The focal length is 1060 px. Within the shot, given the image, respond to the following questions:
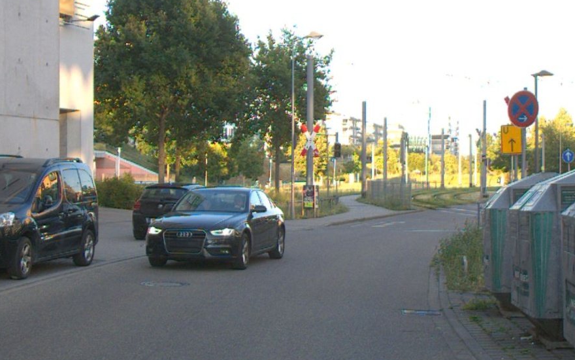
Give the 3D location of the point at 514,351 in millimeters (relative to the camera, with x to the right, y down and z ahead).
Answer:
(2051, 1481, 9572)

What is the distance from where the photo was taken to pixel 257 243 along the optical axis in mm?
19718

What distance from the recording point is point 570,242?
8.36 m

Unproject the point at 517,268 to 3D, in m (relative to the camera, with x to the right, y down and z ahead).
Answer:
(2.39, 0.88, 10.99)

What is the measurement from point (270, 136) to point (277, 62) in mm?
4369

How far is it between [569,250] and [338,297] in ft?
20.8

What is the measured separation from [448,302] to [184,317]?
3909 mm

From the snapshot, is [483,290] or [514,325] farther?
[483,290]

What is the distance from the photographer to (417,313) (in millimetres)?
12939

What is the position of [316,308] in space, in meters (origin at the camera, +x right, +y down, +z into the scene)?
(0.36, 1.50, 12.96)

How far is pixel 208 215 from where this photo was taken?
19.1 m

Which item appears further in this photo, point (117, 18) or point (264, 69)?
point (264, 69)

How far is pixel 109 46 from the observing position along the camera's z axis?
49.2 meters

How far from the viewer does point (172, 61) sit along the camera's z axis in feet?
158

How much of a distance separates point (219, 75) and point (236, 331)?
4031 cm

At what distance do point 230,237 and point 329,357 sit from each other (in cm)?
964

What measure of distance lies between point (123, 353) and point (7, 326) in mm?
2193

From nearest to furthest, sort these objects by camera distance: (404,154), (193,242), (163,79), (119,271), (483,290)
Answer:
1. (483,290)
2. (119,271)
3. (193,242)
4. (163,79)
5. (404,154)

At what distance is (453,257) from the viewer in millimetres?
19193

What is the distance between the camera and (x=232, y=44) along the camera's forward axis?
50947 millimetres

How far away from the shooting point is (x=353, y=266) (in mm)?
19276

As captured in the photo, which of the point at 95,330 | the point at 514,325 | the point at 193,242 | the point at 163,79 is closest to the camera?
the point at 95,330

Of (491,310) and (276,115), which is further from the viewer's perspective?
(276,115)
